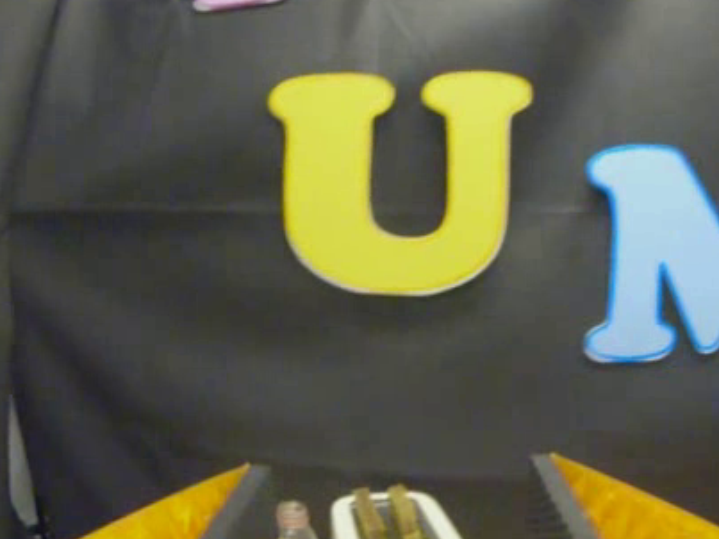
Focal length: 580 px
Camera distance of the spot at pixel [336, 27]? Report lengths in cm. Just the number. 59
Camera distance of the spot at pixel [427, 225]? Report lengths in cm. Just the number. 57
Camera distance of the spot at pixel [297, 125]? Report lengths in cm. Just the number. 59
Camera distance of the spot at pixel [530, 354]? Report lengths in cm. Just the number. 54
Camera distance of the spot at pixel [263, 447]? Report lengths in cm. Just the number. 60
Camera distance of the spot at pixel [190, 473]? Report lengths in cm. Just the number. 62
